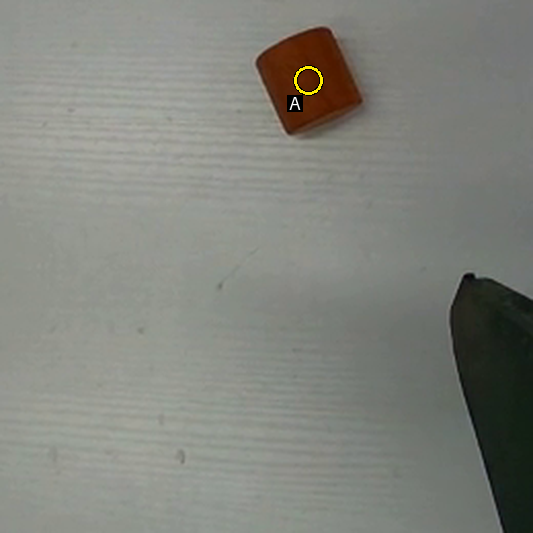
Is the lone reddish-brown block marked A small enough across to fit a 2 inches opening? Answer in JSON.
{"value": true}
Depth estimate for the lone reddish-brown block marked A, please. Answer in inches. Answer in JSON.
{"value_in": 10.8}
